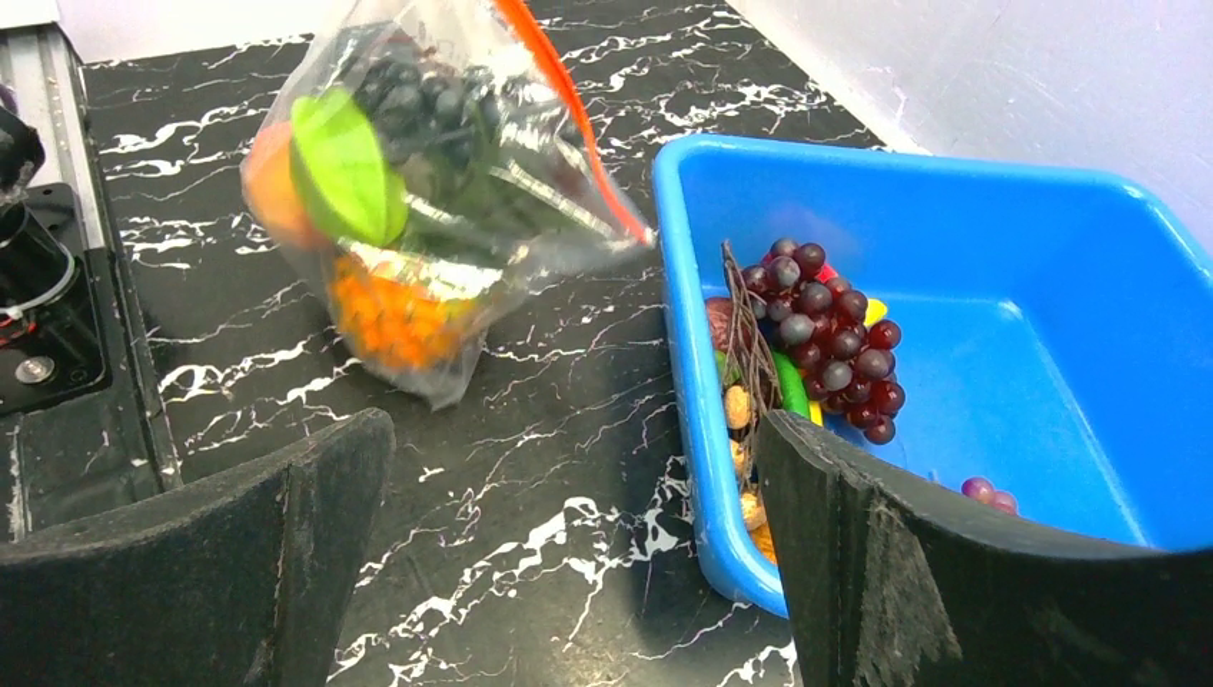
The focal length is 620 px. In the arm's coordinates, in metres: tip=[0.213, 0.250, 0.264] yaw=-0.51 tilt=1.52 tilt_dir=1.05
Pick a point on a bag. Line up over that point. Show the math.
Bag: at (415, 186)
Where the gripper would land: (529, 642)
Gap right in the picture ≈ -0.075 m
Gap up in the picture ≈ 0.181 m
Picture right, in the arm's axes = (cos(yaw), sin(yaw)) = (cos(-0.51), sin(-0.51)) = (0.873, -0.488)
Picture up, in the arm's axes = (-sin(yaw), cos(yaw)) = (0.488, 0.873)
Move = gap right × picture right + gap up × picture up = -0.075 × (0.873, -0.488) + 0.181 × (0.488, 0.873) = (0.023, 0.195) m
New position = tip + move = (0.213, 0.250) + (0.023, 0.195) = (0.236, 0.445) m
Distance to move = √(0.023² + 0.195²) = 0.196 m
Lined up to begin with (within 0.02 m)? 0.196 ≥ 0.02, so no
